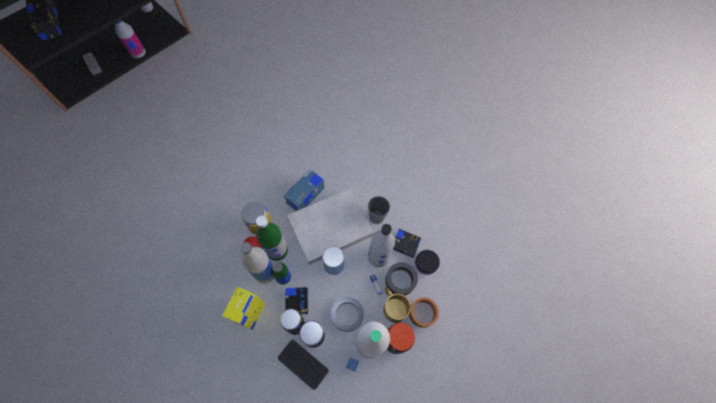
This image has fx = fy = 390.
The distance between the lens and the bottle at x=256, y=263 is 118 cm.
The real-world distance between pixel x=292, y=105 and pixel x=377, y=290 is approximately 85 cm.
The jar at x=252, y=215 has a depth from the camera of 135 cm.
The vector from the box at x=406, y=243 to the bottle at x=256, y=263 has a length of 53 cm.
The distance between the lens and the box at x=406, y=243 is 142 cm.
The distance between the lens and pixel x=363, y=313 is 132 cm.
